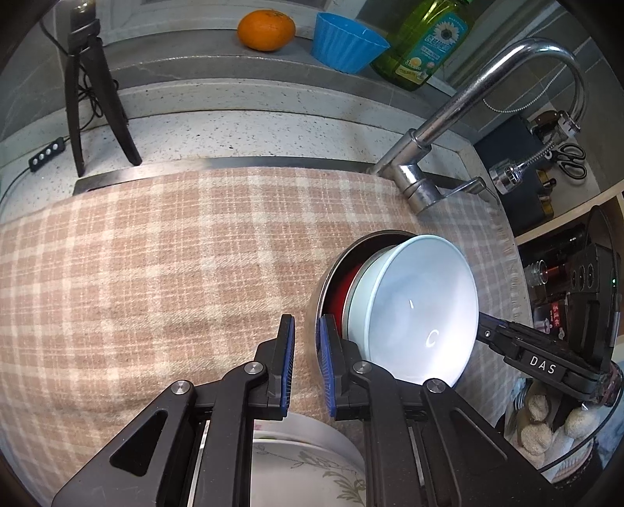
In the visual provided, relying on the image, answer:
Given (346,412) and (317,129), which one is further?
(317,129)

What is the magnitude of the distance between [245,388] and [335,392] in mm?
29

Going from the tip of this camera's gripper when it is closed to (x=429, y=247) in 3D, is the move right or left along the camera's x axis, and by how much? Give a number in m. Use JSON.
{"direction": "right", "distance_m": 0.076}

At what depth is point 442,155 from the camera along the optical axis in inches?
17.35

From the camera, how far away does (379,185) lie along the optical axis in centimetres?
27.3

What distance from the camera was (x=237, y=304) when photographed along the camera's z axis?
180 mm

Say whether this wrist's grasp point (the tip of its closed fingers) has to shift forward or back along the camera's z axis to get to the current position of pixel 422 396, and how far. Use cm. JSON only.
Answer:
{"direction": "back", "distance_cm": 6.7}

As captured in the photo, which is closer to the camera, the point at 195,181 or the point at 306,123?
the point at 195,181

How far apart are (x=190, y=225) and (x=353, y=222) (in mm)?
159

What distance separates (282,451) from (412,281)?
0.490ft

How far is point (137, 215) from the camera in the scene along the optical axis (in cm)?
17.2

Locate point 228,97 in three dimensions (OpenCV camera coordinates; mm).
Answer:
(-107, -215, 256)

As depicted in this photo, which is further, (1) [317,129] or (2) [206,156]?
(1) [317,129]

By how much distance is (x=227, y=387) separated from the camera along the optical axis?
0.065m

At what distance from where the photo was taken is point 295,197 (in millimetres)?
232

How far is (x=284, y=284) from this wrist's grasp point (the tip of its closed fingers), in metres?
0.071

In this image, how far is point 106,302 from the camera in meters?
0.139

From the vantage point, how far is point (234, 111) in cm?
28.1

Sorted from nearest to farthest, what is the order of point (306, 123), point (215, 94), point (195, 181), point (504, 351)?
1. point (504, 351)
2. point (195, 181)
3. point (215, 94)
4. point (306, 123)

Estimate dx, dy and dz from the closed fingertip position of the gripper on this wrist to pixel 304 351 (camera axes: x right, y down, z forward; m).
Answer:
(-0.003, 0.040, 0.053)

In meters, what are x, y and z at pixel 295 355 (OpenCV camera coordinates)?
(-0.010, 0.077, 0.180)

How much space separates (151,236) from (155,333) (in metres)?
0.080

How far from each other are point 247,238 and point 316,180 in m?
0.100

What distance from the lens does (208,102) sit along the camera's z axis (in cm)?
25.2

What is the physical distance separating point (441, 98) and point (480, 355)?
1.719 ft

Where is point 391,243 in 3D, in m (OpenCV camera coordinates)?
(0.058, -0.010, 0.161)

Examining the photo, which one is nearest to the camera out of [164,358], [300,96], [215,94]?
[164,358]
